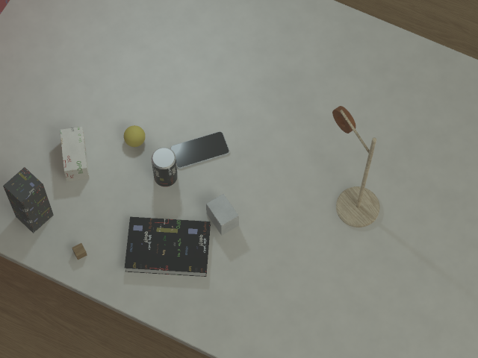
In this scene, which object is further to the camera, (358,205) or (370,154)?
(358,205)

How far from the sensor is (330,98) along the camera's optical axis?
341.0 cm

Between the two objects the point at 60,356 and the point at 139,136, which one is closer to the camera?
the point at 139,136

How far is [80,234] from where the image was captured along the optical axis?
3227 mm

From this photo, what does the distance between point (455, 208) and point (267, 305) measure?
593mm

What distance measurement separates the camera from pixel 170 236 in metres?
3.194

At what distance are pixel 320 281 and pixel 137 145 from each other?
2.083 feet

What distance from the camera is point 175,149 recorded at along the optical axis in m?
3.328

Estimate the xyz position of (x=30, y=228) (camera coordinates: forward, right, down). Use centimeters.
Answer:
(320.0, -56.1, 13.4)

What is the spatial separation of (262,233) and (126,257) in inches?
14.76

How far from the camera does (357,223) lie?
323.1 centimetres

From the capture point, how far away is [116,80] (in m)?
3.431

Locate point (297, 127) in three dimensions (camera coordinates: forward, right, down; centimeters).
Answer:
(337.0, 16.7, -14.8)

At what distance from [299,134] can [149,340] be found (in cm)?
101.3

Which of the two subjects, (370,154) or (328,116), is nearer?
(370,154)

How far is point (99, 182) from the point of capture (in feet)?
10.804

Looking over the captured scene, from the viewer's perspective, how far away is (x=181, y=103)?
11.155 feet
